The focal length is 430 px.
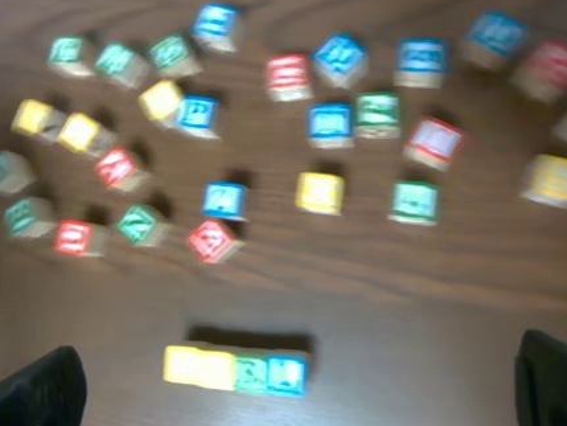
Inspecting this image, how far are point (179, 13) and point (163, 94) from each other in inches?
4.18

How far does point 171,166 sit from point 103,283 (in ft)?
0.447

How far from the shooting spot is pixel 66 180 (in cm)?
45.6

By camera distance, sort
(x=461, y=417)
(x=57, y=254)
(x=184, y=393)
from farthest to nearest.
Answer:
1. (x=57, y=254)
2. (x=184, y=393)
3. (x=461, y=417)

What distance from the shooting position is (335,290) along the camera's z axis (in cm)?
38.0

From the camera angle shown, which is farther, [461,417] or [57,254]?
[57,254]

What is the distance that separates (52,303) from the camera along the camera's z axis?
17.36 inches

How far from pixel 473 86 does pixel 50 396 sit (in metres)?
0.394

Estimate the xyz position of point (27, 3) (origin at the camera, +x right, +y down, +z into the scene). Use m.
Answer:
(-0.296, -0.242, 0.499)

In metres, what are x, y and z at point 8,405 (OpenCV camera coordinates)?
(-0.046, 0.032, 0.072)

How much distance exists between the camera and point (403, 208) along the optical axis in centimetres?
34.9

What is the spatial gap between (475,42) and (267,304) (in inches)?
11.31

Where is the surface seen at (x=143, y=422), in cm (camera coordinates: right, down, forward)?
(-13.3, 19.9, 40.4)

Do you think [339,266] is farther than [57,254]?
No

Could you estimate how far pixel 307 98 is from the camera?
40.9 centimetres

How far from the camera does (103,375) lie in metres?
0.418

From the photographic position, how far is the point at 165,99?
408mm

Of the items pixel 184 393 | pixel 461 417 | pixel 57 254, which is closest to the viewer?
pixel 461 417

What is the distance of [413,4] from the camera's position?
1.311 feet

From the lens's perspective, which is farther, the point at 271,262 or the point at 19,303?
the point at 19,303

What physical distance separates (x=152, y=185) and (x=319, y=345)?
0.225 m

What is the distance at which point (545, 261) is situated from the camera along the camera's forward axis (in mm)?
346

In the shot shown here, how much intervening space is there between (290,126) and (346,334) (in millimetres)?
198
